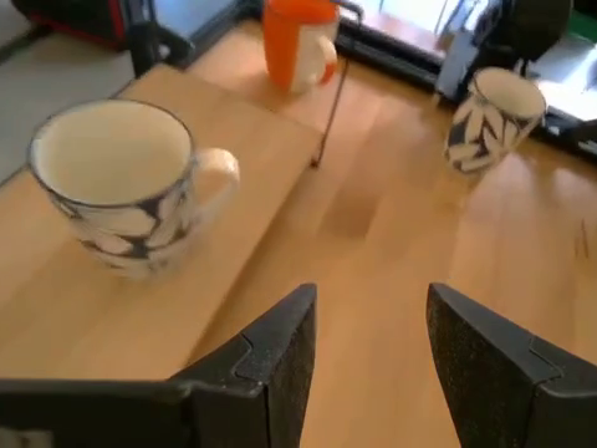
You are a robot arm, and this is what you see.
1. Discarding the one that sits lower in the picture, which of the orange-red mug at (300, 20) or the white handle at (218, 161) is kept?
the orange-red mug
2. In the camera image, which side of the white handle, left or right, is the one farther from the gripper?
left
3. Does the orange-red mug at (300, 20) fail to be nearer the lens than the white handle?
yes
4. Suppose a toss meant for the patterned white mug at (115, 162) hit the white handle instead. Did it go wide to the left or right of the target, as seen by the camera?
right
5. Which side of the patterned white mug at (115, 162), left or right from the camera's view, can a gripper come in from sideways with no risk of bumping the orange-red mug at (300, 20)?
left
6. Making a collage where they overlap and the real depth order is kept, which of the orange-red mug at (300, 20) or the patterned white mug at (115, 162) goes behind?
the orange-red mug
